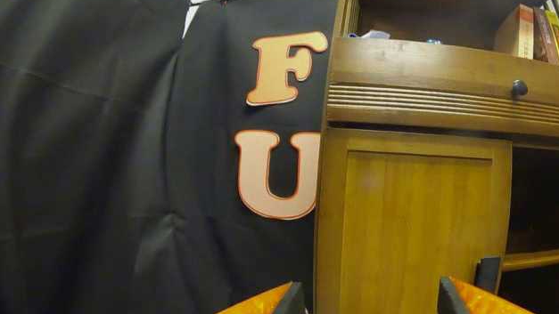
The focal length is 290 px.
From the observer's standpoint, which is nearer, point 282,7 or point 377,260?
point 377,260

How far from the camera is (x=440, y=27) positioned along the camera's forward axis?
24.61 inches

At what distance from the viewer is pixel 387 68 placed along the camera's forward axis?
0.33m

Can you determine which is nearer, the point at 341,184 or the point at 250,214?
the point at 341,184

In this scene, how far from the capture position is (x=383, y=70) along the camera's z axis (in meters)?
0.33

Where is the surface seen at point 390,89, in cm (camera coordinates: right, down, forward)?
(13.2, -9.6, 32.3)

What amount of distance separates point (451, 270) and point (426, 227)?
82 millimetres

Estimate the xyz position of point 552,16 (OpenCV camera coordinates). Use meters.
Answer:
(0.535, -0.357, 0.319)

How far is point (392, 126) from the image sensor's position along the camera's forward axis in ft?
1.07

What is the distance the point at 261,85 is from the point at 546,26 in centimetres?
85.2

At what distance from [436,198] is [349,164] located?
0.396 feet

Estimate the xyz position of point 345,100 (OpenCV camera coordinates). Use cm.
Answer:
(7.9, -8.0, 33.7)

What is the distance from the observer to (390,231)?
32.1cm

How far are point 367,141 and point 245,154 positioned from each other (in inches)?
25.43

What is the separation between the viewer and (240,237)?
0.95m

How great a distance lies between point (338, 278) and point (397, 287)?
3.14 inches

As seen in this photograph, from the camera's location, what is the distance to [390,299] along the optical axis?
1.041 ft

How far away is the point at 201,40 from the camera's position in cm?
103.0

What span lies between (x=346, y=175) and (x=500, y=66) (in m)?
0.27

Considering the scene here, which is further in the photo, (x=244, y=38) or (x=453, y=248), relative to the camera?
(x=244, y=38)

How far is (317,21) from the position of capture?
36.41 inches
